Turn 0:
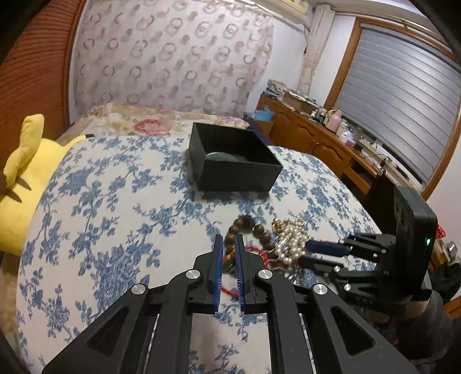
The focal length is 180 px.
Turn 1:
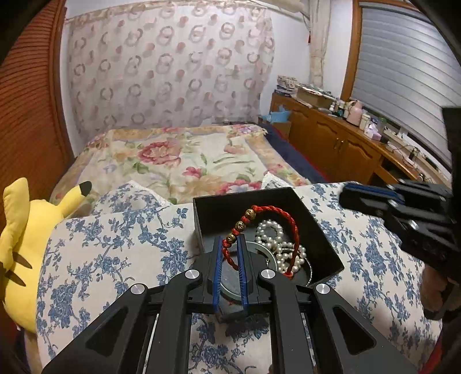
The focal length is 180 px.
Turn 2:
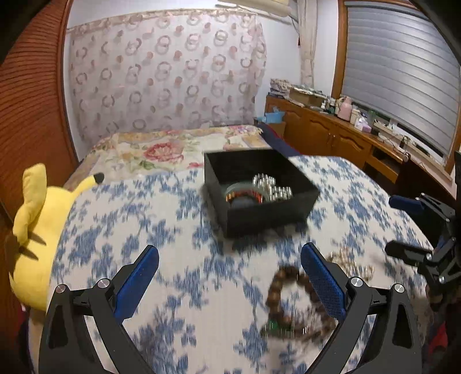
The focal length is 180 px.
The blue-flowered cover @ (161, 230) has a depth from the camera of 0.7 feet.
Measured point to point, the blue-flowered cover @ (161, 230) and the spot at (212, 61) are 6.8 feet apart.
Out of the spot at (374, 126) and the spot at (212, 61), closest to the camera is the spot at (374, 126).
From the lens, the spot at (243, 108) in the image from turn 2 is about 6.7 feet away.
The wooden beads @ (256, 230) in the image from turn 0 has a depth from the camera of 0.7 feet.
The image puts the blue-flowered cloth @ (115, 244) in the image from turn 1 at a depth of 0.6 feet.
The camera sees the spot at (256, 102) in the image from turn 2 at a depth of 6.7 feet.
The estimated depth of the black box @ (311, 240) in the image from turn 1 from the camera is 0.6 feet.
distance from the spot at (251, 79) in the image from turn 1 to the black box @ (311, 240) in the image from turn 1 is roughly 6.7 feet
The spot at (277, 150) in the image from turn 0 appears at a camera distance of 1.5 feet.
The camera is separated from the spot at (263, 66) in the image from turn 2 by 5.7 feet.
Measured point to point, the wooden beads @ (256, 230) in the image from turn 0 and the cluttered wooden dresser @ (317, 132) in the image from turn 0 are 5.1 feet apart.
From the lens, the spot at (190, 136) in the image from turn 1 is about 3.7 feet away.
